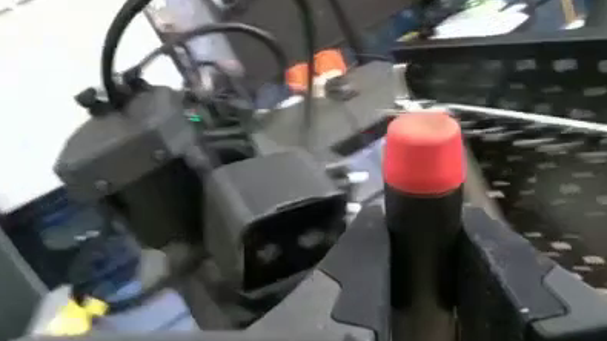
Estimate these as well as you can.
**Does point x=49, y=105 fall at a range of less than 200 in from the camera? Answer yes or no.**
yes

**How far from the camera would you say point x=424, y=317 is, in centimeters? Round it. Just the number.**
10

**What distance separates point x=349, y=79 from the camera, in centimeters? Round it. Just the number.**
135

